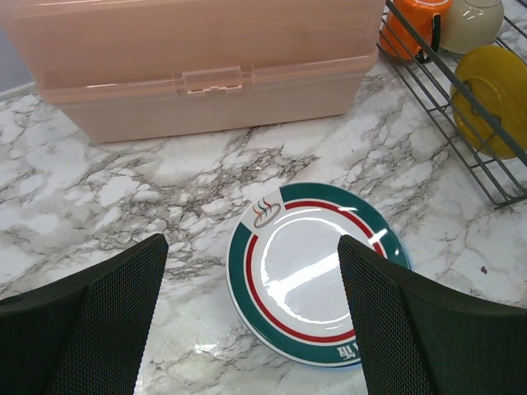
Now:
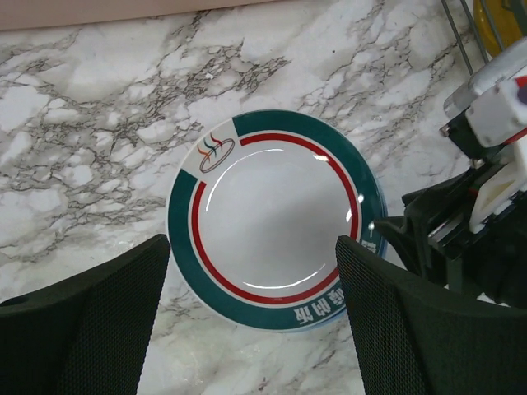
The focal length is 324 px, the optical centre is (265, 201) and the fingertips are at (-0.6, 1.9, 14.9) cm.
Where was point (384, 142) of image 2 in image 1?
[402, 214]
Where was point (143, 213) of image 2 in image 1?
[201, 270]
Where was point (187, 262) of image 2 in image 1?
[243, 299]
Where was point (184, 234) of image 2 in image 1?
[240, 275]
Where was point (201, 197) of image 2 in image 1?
[254, 247]
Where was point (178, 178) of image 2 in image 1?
[237, 230]
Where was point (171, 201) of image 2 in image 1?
[231, 247]
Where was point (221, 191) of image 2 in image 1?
[270, 243]
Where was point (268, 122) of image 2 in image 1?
[306, 192]
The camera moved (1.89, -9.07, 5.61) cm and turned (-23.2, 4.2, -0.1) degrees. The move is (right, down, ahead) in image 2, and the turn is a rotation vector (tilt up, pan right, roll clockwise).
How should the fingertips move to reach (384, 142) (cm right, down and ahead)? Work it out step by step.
In image 1: (402, 214)
Lens distortion: small
Corrected for the turn = (402, 214) rotated by (23.2, -4.2, 0.1) degrees = (383, 79)
Disparity in y = 79 - 142 = -63 px
Pixels from centre = 79 - 201 = -122 px
Depth = (focal length * move down - pixels from centre * move ahead) / disparity = (324 * (-9.07) - (-122) * 5.61) / (-63) = (-2938.68 - (-684.42)) / (-63) = -2254.26 / (-63) = 35.8 cm
Right of the camera = (x - centre x) * depth / focal length = (384 - 265) * 35.8 / 324 = 13.1 cm
Down from the camera = (y - centre y) * depth / focal length = (142 - 201) * 35.8 / 324 = -6.5 cm
From the fingertips = (right, down, depth) - fingertips = (13.1, -6.5, 35.8) - (-0.6, 1.9, 14.9) = (13.7, -8.4, 20.9) cm
Between the fingers? no
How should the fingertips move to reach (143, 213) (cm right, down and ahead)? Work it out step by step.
In image 1: (201, 270)
Lens distortion: small
Corrected for the turn = (201, 270) rotated by (23.2, -4.2, 0.1) degrees = (176, 137)
Disparity in y = 137 - 213 = -76 px
Pixels from centre = 137 - 201 = -64 px
Depth = (focal length * move down - pixels from centre * move ahead) / disparity = (324 * (-9.07) - (-64) * 5.61) / (-76) = (-2938.68 - (-359.04)) / (-76) = -2579.64 / (-76) = 33.9 cm
Right of the camera = (x - centre x) * depth / focal length = (143 - 265) * 33.9 / 324 = -12.8 cm
Down from the camera = (y - centre y) * depth / focal length = (213 - 201) * 33.9 / 324 = 1.3 cm
From the fingertips = (right, down, depth) - fingertips = (-12.8, 1.3, 33.9) - (-0.6, 1.9, 14.9) = (-12.2, -0.6, 19.0) cm
Between the fingers? no
